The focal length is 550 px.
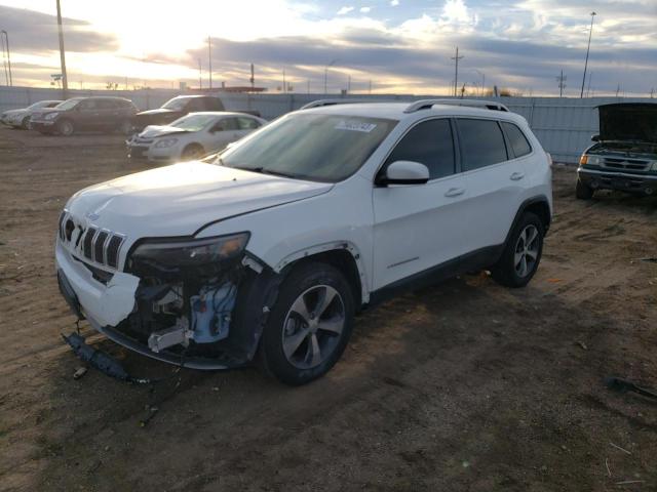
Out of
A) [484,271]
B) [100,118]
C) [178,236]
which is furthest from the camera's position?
[100,118]

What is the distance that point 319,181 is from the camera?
12.6 feet

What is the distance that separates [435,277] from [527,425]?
1.50 meters

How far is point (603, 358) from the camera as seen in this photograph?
172 inches

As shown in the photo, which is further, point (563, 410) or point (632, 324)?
point (632, 324)

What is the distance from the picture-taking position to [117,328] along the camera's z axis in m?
3.23

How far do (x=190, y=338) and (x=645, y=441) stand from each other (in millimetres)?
2746

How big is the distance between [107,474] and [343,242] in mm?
1884

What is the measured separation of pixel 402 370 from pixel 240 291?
150 centimetres

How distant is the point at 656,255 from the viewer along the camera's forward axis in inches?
300

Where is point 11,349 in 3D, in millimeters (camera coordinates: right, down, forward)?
(-2328, 758, 4062)

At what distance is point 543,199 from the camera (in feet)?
19.3

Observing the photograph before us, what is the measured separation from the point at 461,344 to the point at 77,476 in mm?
2942

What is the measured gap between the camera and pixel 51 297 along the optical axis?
5070mm

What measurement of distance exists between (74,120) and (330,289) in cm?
2398

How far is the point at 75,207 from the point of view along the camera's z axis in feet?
12.3

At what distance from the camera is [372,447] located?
10.3 ft

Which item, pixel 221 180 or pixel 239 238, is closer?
pixel 239 238

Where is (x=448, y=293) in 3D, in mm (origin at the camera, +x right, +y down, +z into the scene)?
(1230, 491, 5684)

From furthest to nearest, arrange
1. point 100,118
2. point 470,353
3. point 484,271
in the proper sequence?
point 100,118 → point 484,271 → point 470,353

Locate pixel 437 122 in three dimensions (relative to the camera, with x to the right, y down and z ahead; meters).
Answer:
(0.92, -1.04, 4.65)

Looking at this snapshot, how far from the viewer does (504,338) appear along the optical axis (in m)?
4.68

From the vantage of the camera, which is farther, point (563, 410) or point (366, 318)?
point (366, 318)
